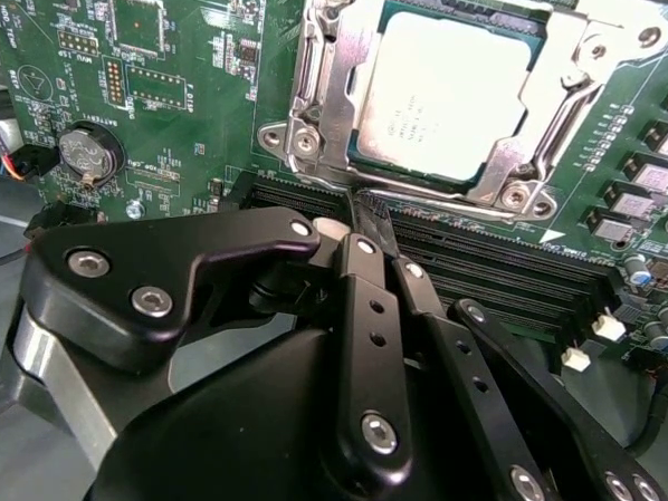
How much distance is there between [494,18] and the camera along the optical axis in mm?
112

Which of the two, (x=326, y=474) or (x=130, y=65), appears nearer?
(x=326, y=474)

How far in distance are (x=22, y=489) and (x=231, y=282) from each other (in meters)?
0.09

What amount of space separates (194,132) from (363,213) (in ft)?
0.22

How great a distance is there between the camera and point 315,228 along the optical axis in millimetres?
118

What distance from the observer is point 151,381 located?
7.1 centimetres

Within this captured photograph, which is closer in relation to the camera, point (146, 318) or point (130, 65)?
point (146, 318)

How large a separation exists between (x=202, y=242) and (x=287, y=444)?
4.4 centimetres

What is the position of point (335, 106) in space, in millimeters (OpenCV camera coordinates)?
(0, -43, 131)

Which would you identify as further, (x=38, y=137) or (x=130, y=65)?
(x=38, y=137)

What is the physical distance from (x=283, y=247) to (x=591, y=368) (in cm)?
15.5

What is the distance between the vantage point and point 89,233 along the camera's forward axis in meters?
0.08

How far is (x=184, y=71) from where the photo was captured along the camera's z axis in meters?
0.14

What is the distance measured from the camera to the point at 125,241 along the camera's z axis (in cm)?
8.0

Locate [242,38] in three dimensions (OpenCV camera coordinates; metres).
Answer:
(-0.027, -0.063, 0.129)

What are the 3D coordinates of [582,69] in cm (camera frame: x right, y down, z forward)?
(6.6, -4.8, 11.6)

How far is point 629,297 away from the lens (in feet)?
0.49

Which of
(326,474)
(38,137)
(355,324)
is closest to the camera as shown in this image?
(326,474)

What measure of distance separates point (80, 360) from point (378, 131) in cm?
9.9

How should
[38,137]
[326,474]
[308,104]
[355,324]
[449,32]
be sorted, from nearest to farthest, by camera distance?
[326,474] → [355,324] → [449,32] → [308,104] → [38,137]

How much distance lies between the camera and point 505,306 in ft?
0.58

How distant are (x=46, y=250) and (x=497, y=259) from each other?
14.3 cm

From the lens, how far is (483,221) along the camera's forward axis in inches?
6.18
